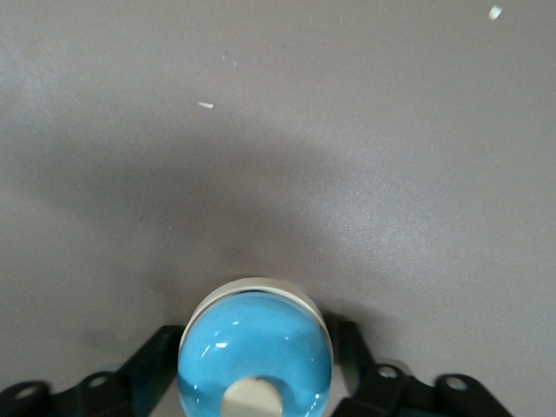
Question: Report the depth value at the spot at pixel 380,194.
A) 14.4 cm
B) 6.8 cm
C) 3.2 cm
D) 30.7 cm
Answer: A

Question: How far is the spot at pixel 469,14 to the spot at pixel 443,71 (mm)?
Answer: 26 mm

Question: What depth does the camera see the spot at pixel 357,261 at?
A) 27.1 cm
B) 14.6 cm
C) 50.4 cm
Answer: B

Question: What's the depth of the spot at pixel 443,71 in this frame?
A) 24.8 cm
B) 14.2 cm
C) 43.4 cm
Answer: B

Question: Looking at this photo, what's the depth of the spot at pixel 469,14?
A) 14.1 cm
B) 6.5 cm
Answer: A

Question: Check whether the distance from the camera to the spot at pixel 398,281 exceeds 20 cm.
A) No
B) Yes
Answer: A

